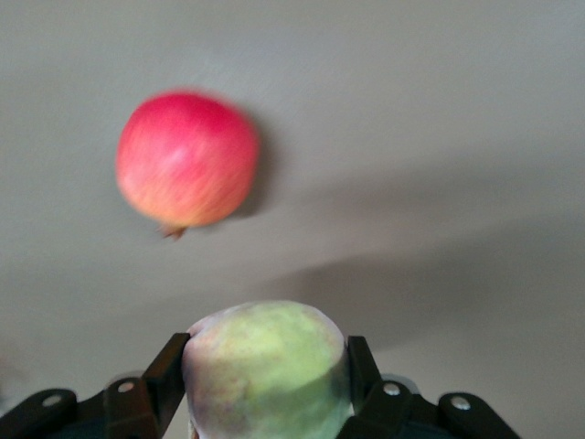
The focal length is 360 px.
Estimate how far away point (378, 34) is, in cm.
22.1
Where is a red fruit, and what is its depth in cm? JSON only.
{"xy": [186, 159], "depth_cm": 17.7}
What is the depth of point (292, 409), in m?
0.124
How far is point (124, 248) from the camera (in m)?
0.262
